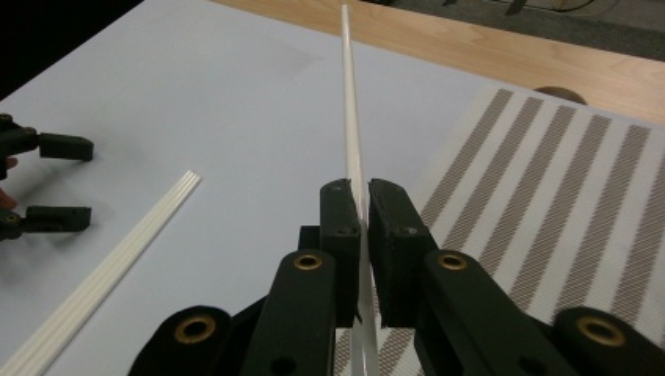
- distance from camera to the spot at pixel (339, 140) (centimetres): 28
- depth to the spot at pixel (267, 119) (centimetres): 31
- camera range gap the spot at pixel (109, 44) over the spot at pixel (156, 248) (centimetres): 19
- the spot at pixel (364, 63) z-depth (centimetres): 33
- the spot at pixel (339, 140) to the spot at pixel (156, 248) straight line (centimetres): 17
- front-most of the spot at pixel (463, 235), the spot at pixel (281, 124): spot at pixel (463, 235)
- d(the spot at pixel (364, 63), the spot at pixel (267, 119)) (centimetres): 11
